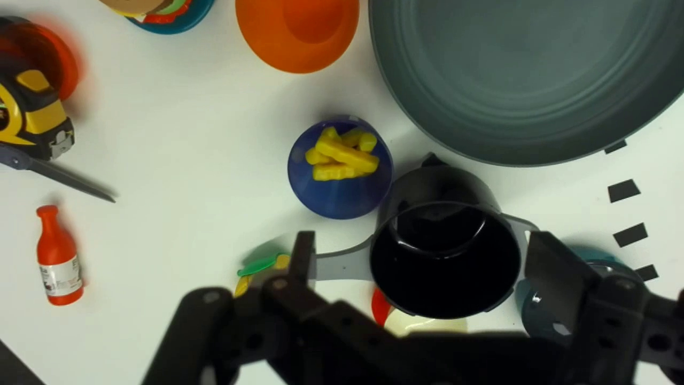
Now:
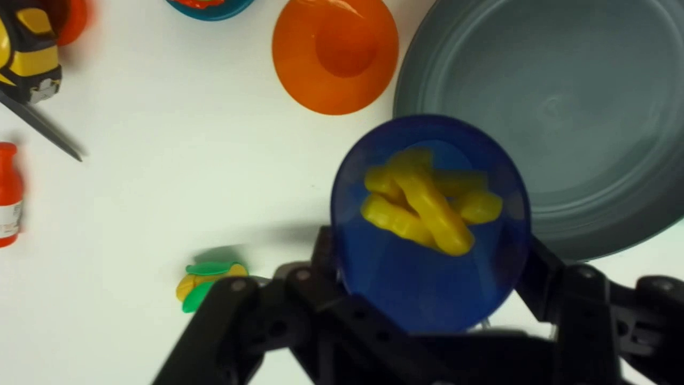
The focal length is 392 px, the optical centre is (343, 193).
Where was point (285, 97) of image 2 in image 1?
[273, 79]
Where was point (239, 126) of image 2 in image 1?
[241, 123]
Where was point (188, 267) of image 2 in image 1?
[239, 272]
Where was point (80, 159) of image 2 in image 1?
[113, 200]
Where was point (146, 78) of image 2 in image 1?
[145, 106]
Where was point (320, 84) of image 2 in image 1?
[299, 52]
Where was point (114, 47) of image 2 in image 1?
[109, 86]
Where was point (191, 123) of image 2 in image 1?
[197, 134]
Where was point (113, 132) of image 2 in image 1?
[133, 166]
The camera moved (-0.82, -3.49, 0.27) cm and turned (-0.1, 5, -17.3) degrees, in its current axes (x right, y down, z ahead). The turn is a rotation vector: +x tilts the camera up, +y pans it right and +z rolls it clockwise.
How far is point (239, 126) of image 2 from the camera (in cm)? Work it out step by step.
In image 1: (241, 123)
Lens distortion: small
Corrected for the turn = (241, 123) rotated by (0.1, -5, 17.3) degrees = (231, 88)
Parallax in y = 88 − 126 = -38 px
Pixels from centre = 88 − 193 = -105 px
Depth = (focal length × move down − pixels from centre × move ahead) / parallax = (392 × (-3.49) − (-105) × 0.27) / (-38) = (-1368.08 − (-28.35)) / (-38) = -1339.73 / (-38) = 35.3 cm
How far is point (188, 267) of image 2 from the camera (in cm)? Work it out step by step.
In image 1: (239, 272)
Lens distortion: small
Corrected for the turn = (239, 272) rotated by (0.1, -5, 17.3) degrees = (182, 233)
Parallax in y = 233 − 267 = -34 px
Pixels from centre = 233 − 193 = 40 px
Depth = (focal length × move down − pixels from centre × move ahead) / parallax = (392 × (-3.49) − 40 × 0.27) / (-34) = (-1368.08 − 10.8) / (-34) = -1378.88 / (-34) = 40.6 cm
